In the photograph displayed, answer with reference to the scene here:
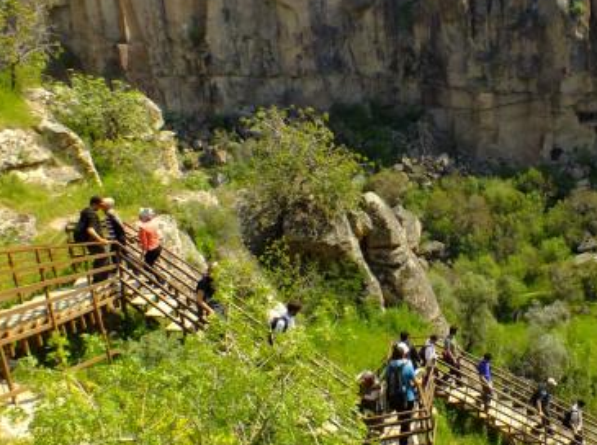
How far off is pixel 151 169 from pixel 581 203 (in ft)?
115

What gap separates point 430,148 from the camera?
177 feet

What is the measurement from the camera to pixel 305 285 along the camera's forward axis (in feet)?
55.0

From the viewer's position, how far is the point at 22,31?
20365 millimetres

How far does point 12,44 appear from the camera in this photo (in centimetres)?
1964

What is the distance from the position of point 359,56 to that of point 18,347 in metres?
51.5

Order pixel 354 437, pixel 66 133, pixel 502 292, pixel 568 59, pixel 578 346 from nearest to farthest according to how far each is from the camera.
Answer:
1. pixel 354 437
2. pixel 66 133
3. pixel 578 346
4. pixel 502 292
5. pixel 568 59

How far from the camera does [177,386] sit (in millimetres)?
6671

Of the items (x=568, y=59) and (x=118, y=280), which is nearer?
(x=118, y=280)

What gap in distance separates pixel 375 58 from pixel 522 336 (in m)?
31.4

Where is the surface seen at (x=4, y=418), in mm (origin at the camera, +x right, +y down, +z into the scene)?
(-3445, 2310, 8639)

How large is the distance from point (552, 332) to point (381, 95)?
102 feet

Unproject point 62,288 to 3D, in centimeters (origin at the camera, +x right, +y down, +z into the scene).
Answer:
(-387, 110, 1206)

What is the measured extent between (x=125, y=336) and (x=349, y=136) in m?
44.7

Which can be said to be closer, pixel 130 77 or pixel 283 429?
pixel 283 429

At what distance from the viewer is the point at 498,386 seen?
16363mm

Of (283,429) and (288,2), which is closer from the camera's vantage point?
(283,429)

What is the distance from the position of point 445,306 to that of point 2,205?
2110 centimetres

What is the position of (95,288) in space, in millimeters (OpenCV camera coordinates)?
(-2961, 979, 10663)

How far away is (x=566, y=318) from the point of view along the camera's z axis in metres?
36.6

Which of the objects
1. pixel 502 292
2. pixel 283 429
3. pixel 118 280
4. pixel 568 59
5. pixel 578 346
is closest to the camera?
pixel 283 429

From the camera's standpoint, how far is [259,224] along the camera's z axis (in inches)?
709

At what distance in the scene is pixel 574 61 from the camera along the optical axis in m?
52.2
